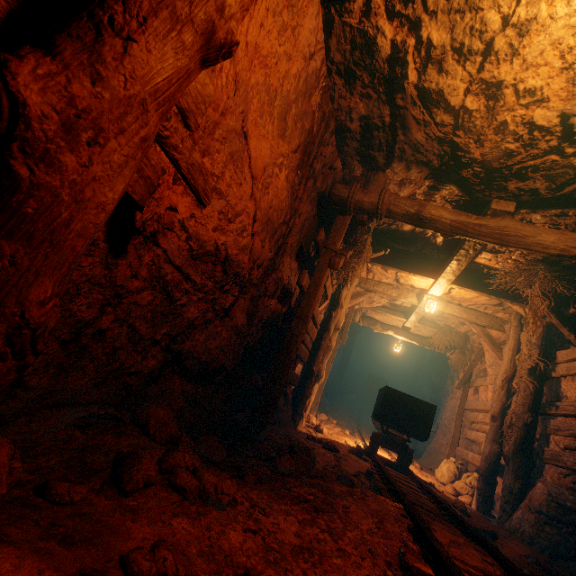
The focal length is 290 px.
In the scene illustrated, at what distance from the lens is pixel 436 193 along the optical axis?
4777mm

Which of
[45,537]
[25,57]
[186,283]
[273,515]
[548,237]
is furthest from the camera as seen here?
[548,237]

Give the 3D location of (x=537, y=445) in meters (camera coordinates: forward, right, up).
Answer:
(5.56, 4.82, -3.03)

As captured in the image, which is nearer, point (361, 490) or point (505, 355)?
point (361, 490)

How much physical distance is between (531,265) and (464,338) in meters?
4.46

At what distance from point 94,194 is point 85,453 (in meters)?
1.56

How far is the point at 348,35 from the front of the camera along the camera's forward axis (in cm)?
323

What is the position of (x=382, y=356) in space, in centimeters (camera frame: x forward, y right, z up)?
(2042, 673, -488)

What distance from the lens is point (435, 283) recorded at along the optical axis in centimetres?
649

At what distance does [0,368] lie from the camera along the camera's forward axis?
0.71m

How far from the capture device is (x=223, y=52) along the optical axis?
3.55 feet

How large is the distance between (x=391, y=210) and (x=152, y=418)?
158 inches

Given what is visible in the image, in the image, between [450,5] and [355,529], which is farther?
[450,5]

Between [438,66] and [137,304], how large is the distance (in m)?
3.80

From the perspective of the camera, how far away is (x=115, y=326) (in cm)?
208

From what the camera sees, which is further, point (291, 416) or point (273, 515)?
point (291, 416)

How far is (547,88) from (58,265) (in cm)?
422

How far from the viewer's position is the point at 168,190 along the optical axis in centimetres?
203

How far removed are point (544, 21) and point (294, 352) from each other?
4225 mm

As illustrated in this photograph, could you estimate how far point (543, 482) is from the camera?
4762 millimetres

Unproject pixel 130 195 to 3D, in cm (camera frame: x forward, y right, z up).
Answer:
(124, -68, 40)

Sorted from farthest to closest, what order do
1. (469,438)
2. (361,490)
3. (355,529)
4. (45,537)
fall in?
(469,438) > (361,490) > (355,529) > (45,537)

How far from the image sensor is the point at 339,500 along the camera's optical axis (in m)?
2.44
